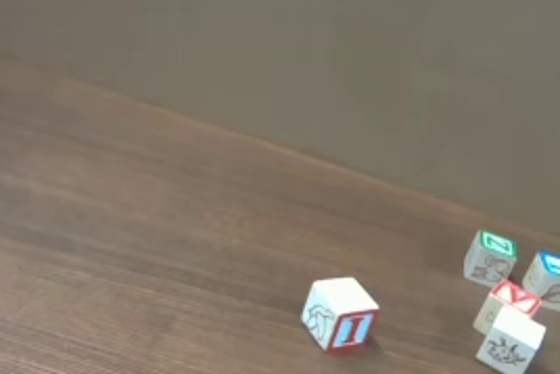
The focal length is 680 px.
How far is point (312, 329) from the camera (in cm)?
40.0
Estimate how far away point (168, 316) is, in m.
0.377
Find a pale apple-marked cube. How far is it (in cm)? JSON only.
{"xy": [512, 341], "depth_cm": 41.5}
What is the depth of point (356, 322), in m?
0.392
